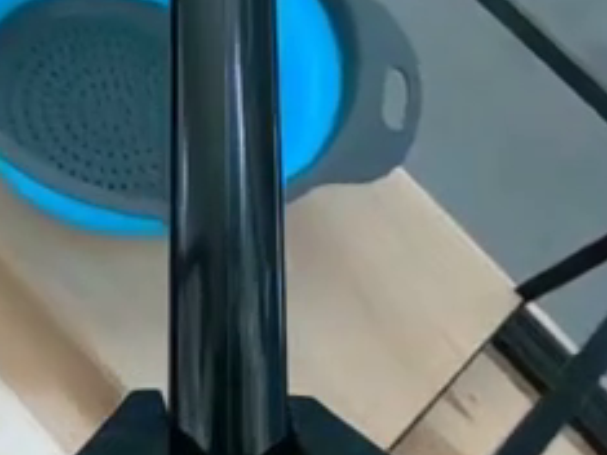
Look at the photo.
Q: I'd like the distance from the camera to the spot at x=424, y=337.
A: 17 inches
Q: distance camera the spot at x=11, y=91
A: 15 inches
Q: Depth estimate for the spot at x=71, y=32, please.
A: 16 inches
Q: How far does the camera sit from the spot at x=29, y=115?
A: 15 inches
